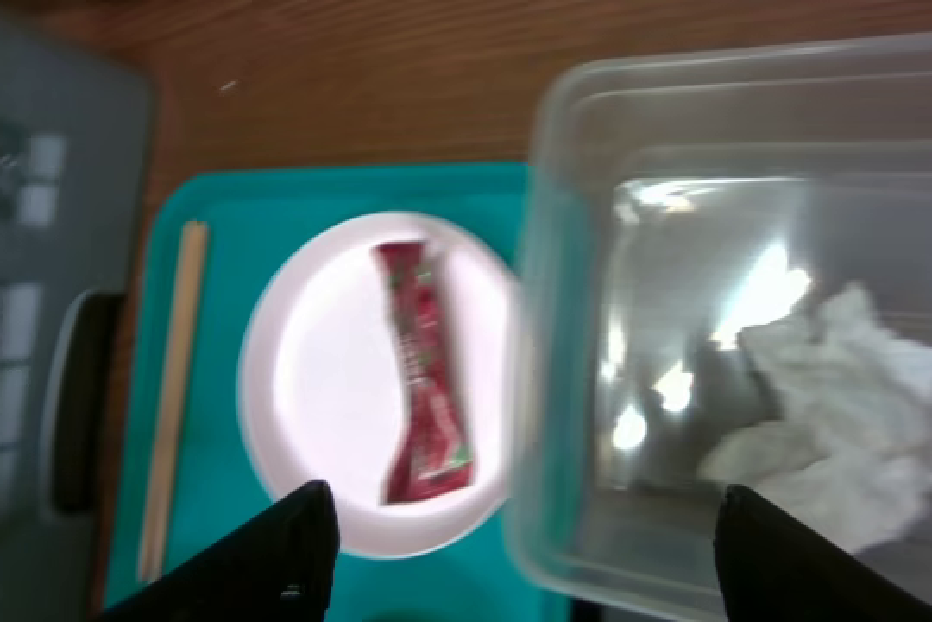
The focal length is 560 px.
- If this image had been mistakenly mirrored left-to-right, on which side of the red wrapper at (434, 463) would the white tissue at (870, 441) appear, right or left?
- Left
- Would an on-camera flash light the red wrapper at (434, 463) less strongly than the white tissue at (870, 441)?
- Yes
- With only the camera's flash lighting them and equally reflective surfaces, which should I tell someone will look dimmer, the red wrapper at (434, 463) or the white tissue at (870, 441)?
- The red wrapper
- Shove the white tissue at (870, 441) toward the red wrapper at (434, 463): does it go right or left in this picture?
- Left
